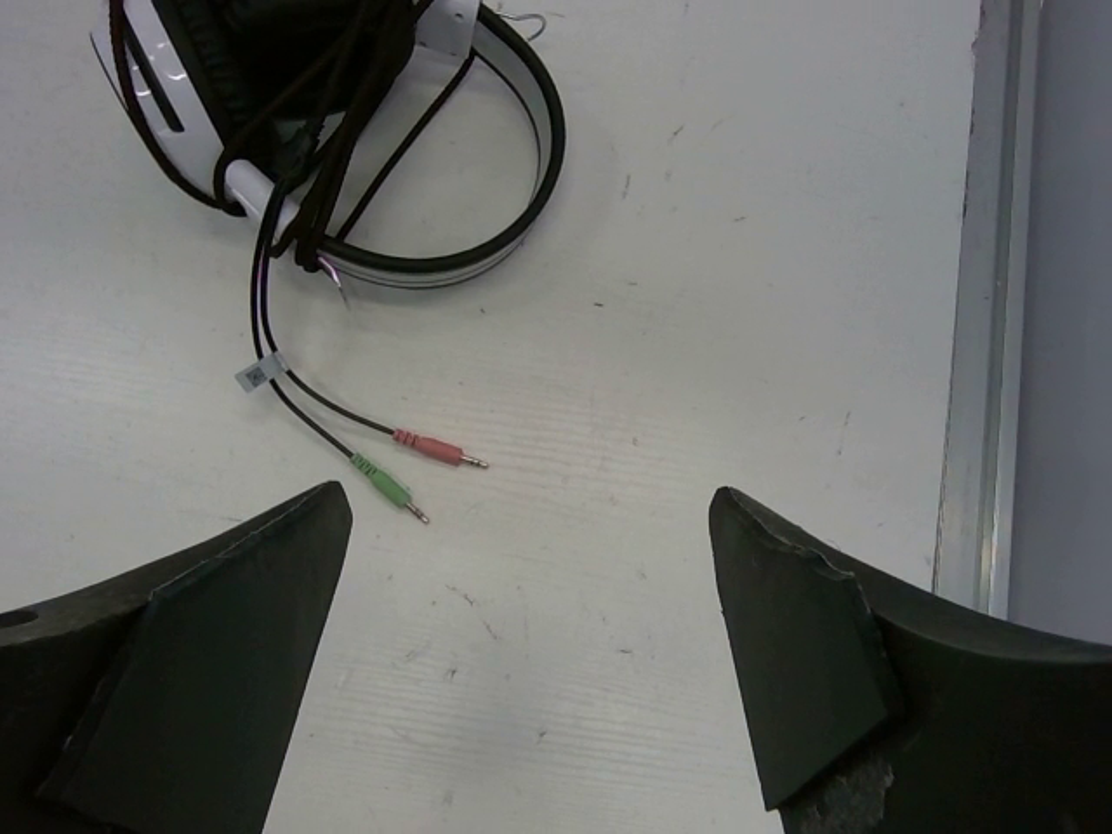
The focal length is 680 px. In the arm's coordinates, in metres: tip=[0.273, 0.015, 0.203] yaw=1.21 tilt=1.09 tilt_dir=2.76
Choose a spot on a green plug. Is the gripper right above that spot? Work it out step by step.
Green plug: at (383, 482)
Going straight down, the gripper lands at: (526, 540)
Offset right in the image ~ -0.070 m
Offset up in the image ~ 0.027 m
Image right, in the arm's axes = (cos(yaw), sin(yaw)) = (cos(1.21), sin(1.21)) = (0.353, 0.936)
Image up, in the arm's axes = (-sin(yaw), cos(yaw)) = (-0.936, 0.353)
Move = offset right * image right + offset up * image up = -0.070 * (0.353, 0.936) + 0.027 * (-0.936, 0.353) = (-0.050, -0.056) m
New position = tip + move = (0.273, 0.015) + (-0.050, -0.056) = (0.223, -0.041) m
Length of the move = sqrt((-0.050)**2 + (-0.056)**2) = 0.075 m
Lined up (within 0.02 m)? 0.075 >= 0.02, so no
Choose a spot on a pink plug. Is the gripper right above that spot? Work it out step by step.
Pink plug: at (431, 450)
Going straight down, the gripper lands at: (526, 540)
Offset right in the image ~ -0.047 m
Offset up in the image ~ 0.043 m
Image right, in the arm's axes = (cos(yaw), sin(yaw)) = (cos(1.21), sin(1.21)) = (0.353, 0.936)
Image up, in the arm's axes = (-sin(yaw), cos(yaw)) = (-0.936, 0.353)
Move = offset right * image right + offset up * image up = -0.047 * (0.353, 0.936) + 0.043 * (-0.936, 0.353) = (-0.057, -0.029) m
New position = tip + move = (0.273, 0.015) + (-0.057, -0.029) = (0.216, -0.014) m
Length of the move = sqrt((-0.057)**2 + (-0.029)**2) = 0.064 m
Lined up (within 0.02 m)? 0.064 >= 0.02, so no
